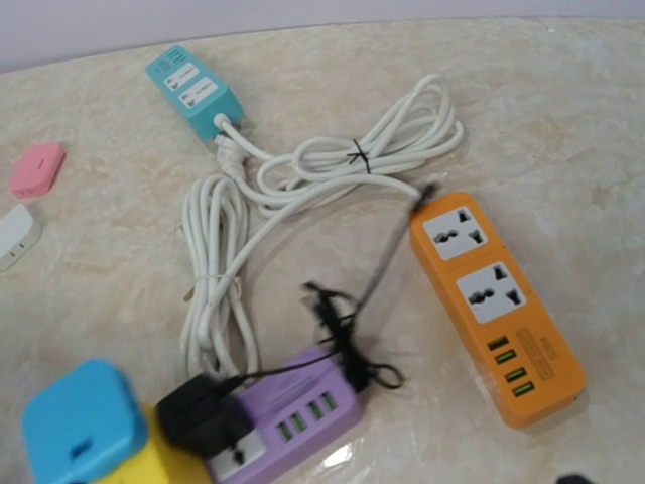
Operator: How far is the orange power strip at (494,303) from me, looking through this camera? (in centimeters) Roughly is fine. Spell it out.
Robot: thirty centimetres
Operator: How far is the yellow block at (176,465) from me, looking through this camera? (in centimeters) Roughly is fine. Spell it out.
Robot: twenty-five centimetres
Operator: How far is the black plug at (197,415) from me, looking through this camera? (in centimeters) Roughly is fine. Spell it out.
Robot: twenty-six centimetres
